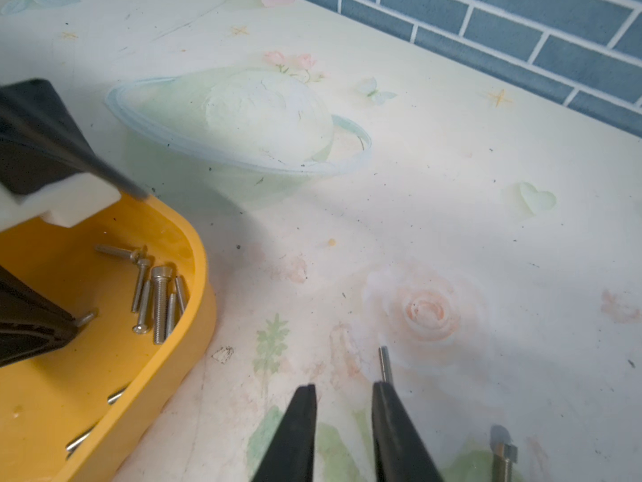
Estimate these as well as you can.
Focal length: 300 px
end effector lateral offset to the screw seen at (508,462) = 4 in to the right
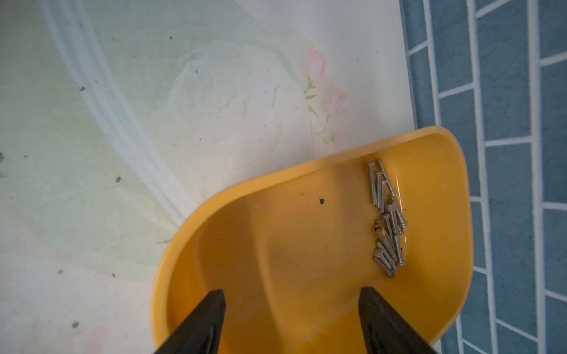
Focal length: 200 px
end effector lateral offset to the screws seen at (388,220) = 4 in to the right
